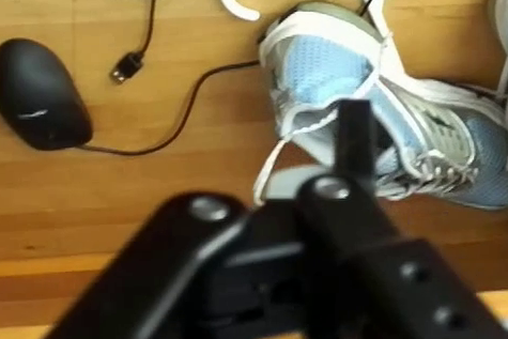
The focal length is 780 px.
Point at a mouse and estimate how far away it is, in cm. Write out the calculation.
Position in the image: (40, 94)
Edges: (9, 39), (60, 150)
Span in pixels = sqrt((60 - 9)^2 + (150 - 39)^2) = 122 px
Physical span: about 10.0 cm
Depth = focal length * physical span / span in pixels = 780 * 10.0 / 122 = 63.9 cm
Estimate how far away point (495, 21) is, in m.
0.605
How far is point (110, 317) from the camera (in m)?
0.094
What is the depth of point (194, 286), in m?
0.101
